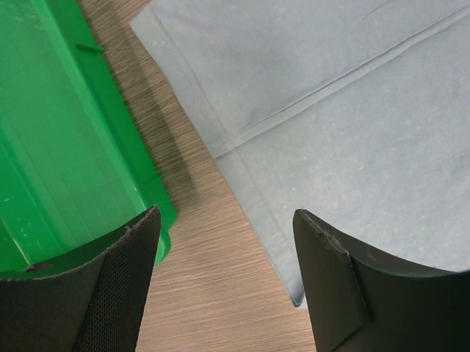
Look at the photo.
> How far is the green tray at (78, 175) beyond where the jaws currently end, along the gripper axis?
1: 116 millimeters 2: 71 millimeters
1
> Looking at the image, is the green tray situated on the gripper's left or right?
1: left 2: right
1
